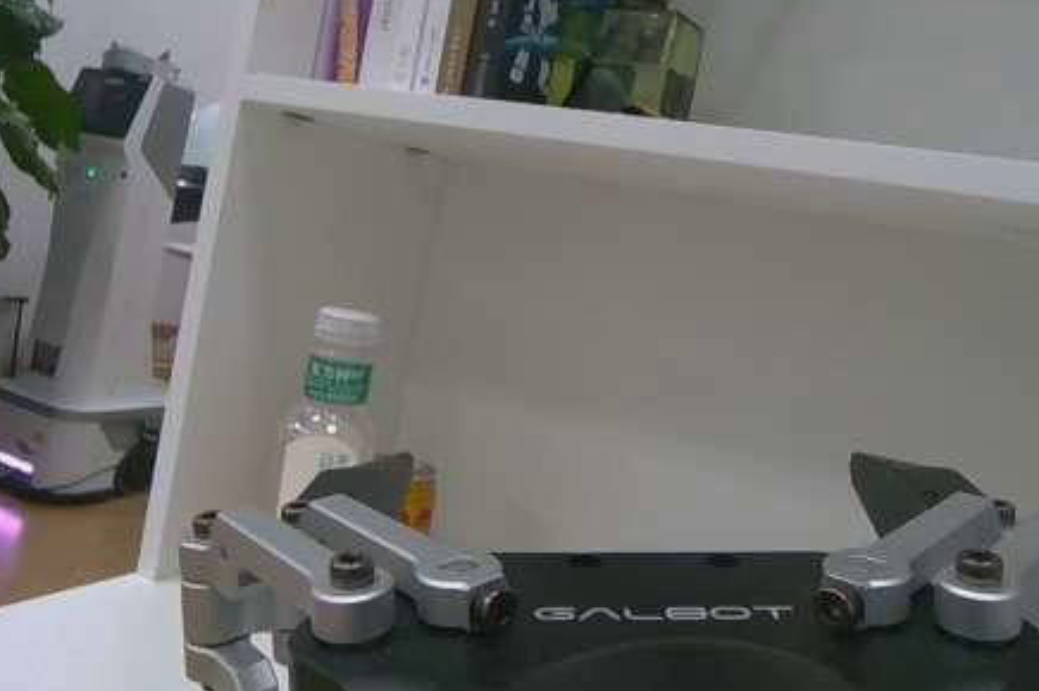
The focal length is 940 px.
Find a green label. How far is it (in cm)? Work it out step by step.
Location: (334, 384)
Endpoints: (307, 377), (368, 386)
Size in pixels = sqrt((368 - 307)^2 + (386 - 377)^2) = 62 px
True size ≈ 3.8 cm
Depth = focal length * true size / size in pixels = 940 * 3.8 / 62 = 57.6 cm
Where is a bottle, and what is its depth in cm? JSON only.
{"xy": [325, 434], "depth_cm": 58.3}
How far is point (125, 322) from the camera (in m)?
2.737
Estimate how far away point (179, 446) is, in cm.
62.2
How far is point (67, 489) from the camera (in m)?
2.656
